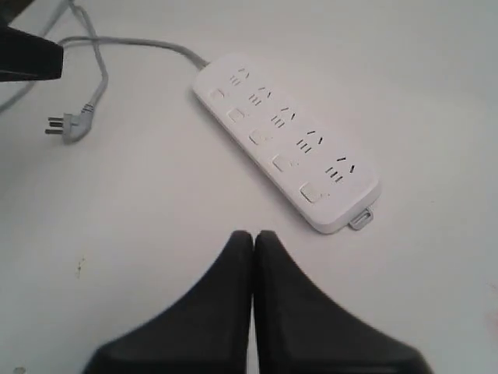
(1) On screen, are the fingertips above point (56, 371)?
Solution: yes
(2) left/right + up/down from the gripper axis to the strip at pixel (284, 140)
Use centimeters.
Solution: 3.5 centimeters right, 2.4 centimeters down
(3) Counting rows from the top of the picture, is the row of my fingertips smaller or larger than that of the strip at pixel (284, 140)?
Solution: larger
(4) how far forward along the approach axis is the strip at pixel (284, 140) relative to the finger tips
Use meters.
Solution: 0.238 meters
